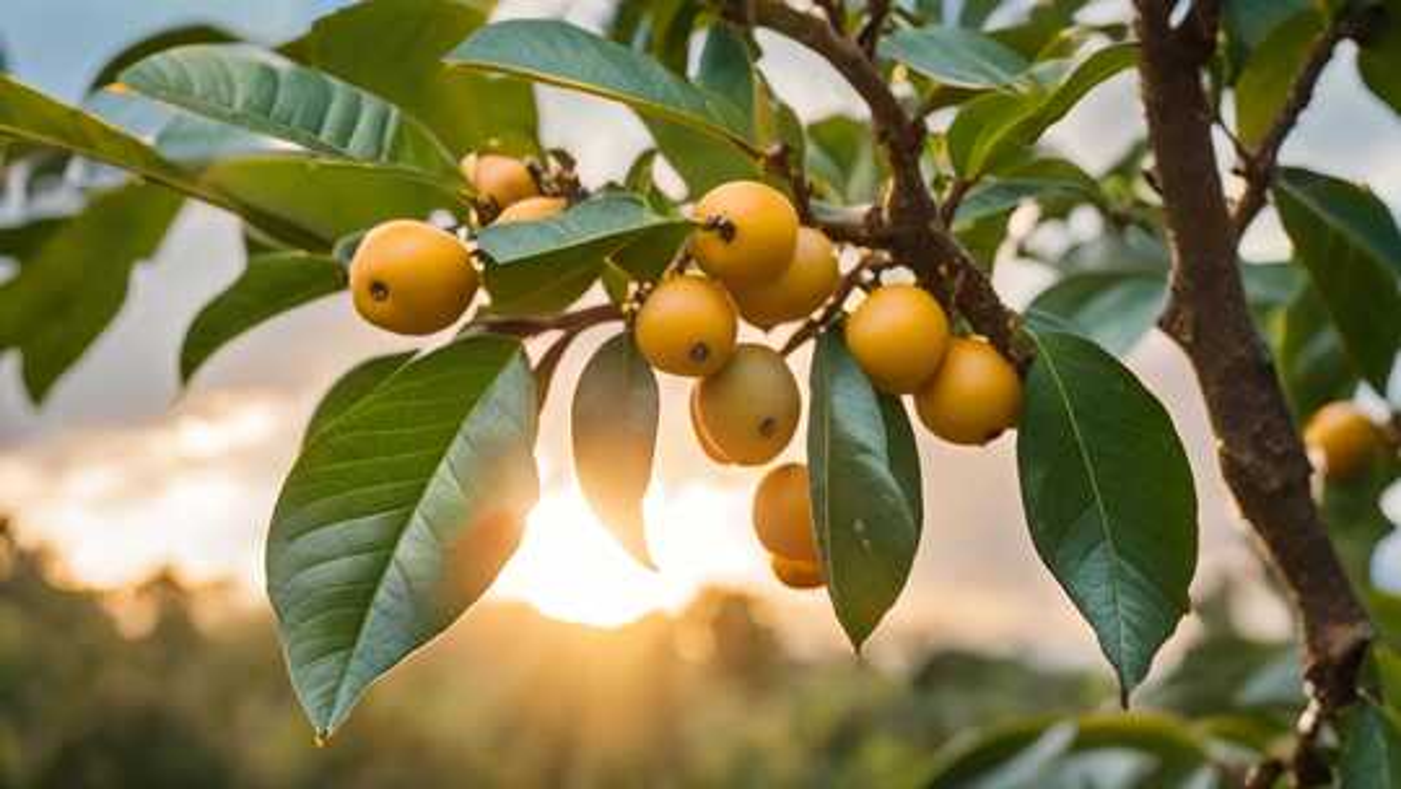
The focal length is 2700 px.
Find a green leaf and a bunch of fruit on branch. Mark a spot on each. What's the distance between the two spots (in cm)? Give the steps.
Green leaf: pixel (398, 517), depth ≈ 72.4 cm
Bunch of fruit on branch: pixel (704, 330), depth ≈ 73.0 cm
Difference across the image ≈ 9.6 cm
Depth difference = 73.0 - 72.4 = 0.6 cm
Total distance = √(difference across the image² + depth difference²) = √(9.6² + 0.6²) = 9.6 cm
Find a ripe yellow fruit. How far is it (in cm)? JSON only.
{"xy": [411, 279], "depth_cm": 73.4}
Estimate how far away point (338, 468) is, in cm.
72.8
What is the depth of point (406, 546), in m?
0.72
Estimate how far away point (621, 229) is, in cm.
72.0
